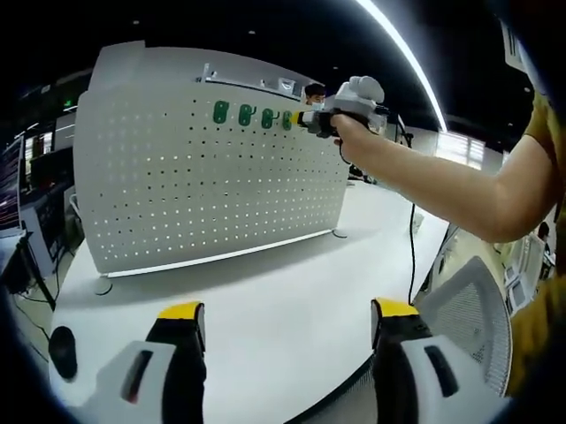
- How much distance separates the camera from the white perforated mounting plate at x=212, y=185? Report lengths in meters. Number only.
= 0.339
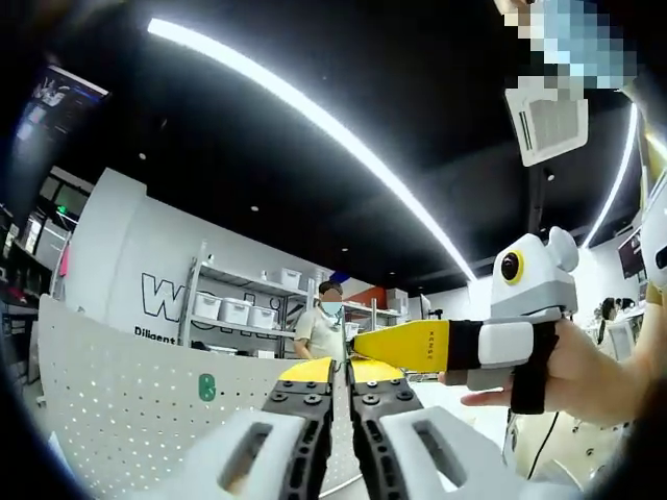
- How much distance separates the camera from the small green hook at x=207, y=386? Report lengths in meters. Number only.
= 0.232
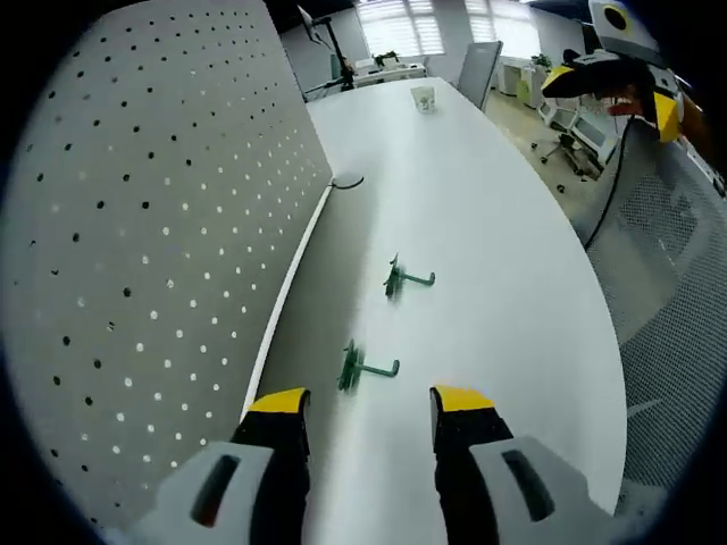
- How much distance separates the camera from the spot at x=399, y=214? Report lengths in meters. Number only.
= 0.300
